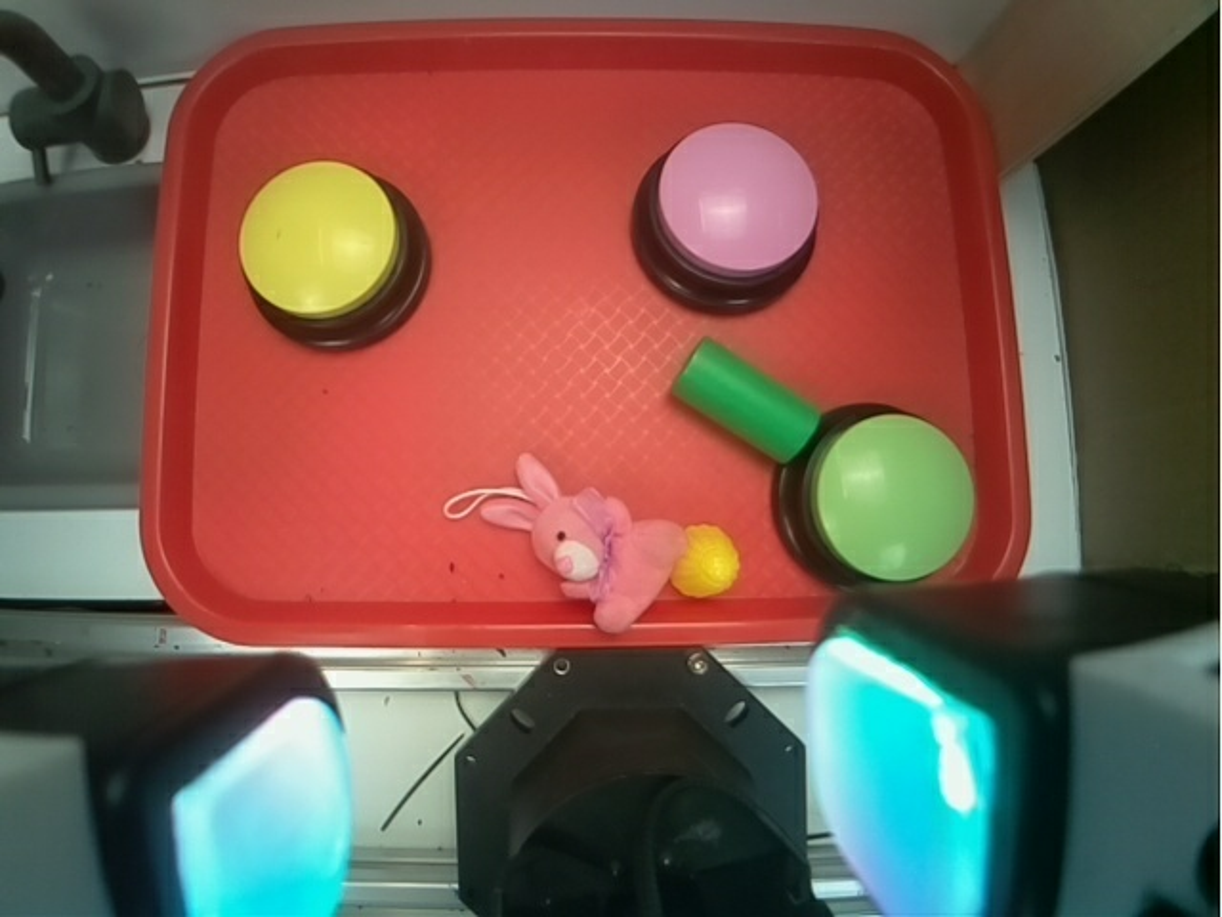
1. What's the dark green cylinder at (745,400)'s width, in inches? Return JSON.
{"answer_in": 1.1}
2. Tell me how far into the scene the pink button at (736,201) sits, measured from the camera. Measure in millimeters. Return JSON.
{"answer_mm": 272}
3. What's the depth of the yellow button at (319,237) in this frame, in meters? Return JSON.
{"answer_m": 0.270}
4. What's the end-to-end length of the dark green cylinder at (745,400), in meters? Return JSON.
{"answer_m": 0.062}
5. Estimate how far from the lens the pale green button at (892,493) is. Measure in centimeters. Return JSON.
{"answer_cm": 25.6}
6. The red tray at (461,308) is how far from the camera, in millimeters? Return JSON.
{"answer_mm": 304}
